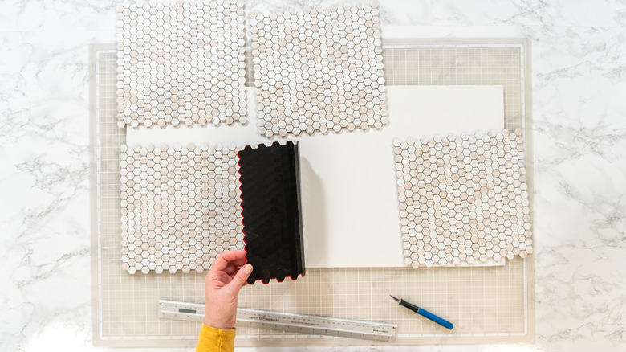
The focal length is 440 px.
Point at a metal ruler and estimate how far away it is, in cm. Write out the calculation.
Position in the image: (286, 322)
Edge pixels: (159, 308), (395, 333)
Size in pixels = √((395 - 159)² + (333 - 308)²) = 237 px
True size ≈ 50.6 cm
Depth = focal length · true size / size in pixels = 440 · 50.6 / 237 = 93.9 cm
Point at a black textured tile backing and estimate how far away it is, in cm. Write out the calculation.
Position in the image: (271, 210)
Edge pixels: (268, 148), (278, 280)
Size in pixels = √((278 - 268)² + (280 - 148)²) = 132 px
True size ≈ 25.3 cm
Depth = focal length · true size / size in pixels = 440 · 25.3 / 132 = 84.3 cm
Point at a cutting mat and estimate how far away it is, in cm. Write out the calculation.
Position in the image: (324, 287)
Edge pixels: (93, 271), (530, 194)
Size in pixels = √((530 - 93)² + (271 - 194)²) = 444 px
True size ≈ 95.6 cm
Depth = focal length · true size / size in pixels = 440 · 95.6 / 444 = 94.7 cm
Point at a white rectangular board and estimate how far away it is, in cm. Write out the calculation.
Position in the image: (357, 169)
Edge pixels: (129, 144), (502, 128)
Size in pixels = √((502 - 129)² + (144 - 128)²) = 373 px
True size ≈ 79.2 cm
Depth = focal length · true size / size in pixels = 440 · 79.2 / 373 = 93.4 cm
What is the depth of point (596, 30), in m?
0.963
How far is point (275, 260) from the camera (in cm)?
84.6
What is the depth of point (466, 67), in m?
0.957
